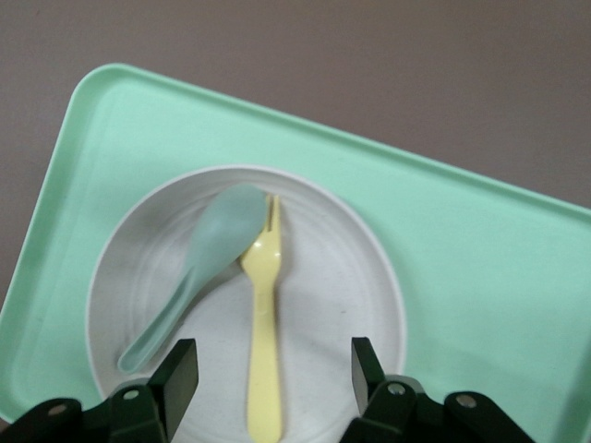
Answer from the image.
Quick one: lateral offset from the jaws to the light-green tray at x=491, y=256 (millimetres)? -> Close to 130 millimetres right.
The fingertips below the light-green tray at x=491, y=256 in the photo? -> Yes.
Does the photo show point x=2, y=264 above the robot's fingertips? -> Yes.
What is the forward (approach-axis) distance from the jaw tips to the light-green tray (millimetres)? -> 57 millimetres or so.
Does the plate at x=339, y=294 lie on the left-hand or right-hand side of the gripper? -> Right, judging by the image.
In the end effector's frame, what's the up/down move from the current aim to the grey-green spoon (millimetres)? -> It's 52 millimetres up.
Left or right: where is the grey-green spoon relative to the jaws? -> Looks like left.
